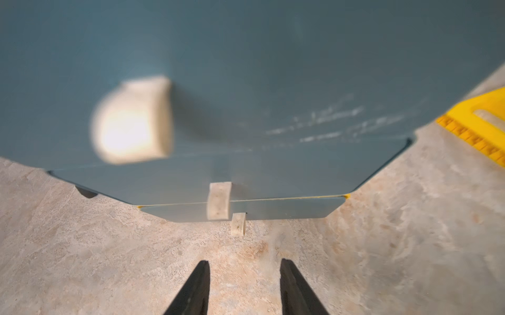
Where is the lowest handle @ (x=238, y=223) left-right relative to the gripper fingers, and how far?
0.008 m to the left.
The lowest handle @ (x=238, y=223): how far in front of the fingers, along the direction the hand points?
0.070 m.
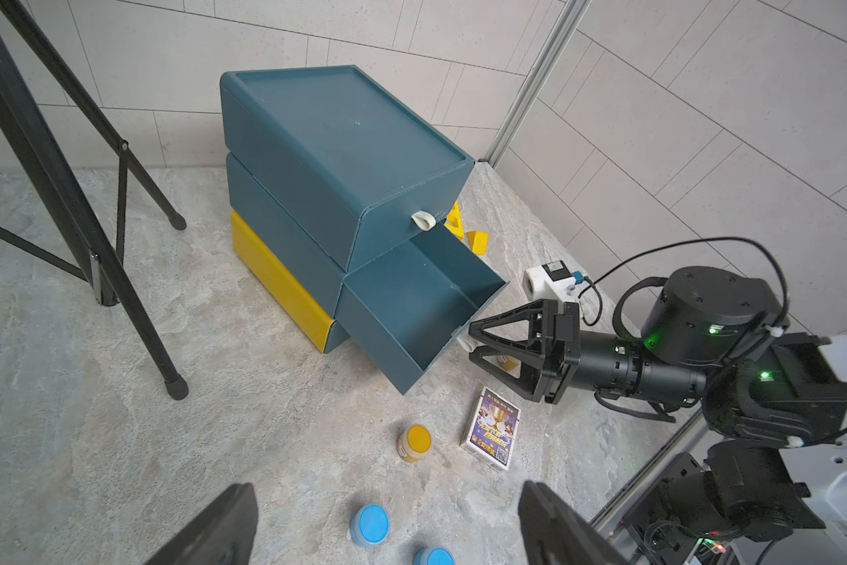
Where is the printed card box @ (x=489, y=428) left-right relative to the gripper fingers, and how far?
0.129 m to the right.
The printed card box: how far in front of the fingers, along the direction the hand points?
0.248 m.
